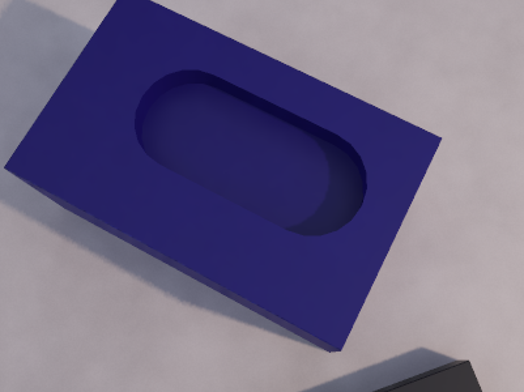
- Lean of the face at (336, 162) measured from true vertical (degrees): 90
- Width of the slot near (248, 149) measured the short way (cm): 5
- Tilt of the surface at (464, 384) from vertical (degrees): 90
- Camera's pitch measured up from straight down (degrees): 14
